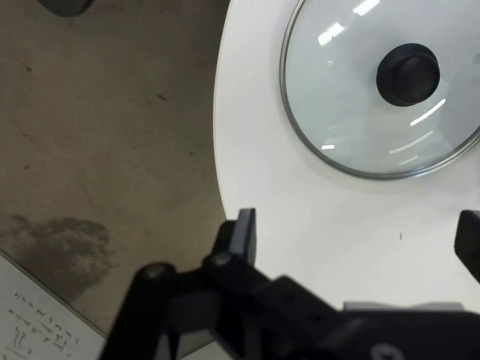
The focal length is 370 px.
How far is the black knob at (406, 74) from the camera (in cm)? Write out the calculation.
Actual size: about 5.8 cm
Endpoints: (377, 86), (438, 63)
Size in pixels = sqrt((438 - 377)^2 + (86 - 63)^2) = 65 px
Depth = focal length * actual size / size in pixels = 370 * 5.8 / 65 = 33.0 cm
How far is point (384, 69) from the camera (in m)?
0.34
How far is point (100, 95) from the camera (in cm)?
114.8
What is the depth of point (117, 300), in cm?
147.7
